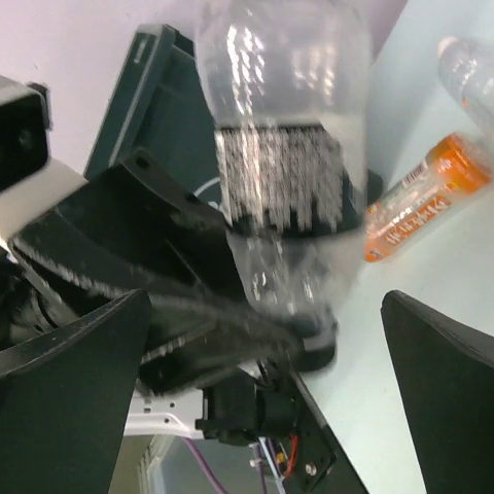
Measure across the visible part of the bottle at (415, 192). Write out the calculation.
Physical span ≈ 5.7 cm
Endpoints: (404, 177), (435, 218)
Span in pixels = sqrt((435 - 404)^2 + (218 - 177)^2) = 51 px
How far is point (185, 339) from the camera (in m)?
0.179
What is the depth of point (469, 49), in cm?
43.5
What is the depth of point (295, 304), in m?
0.158
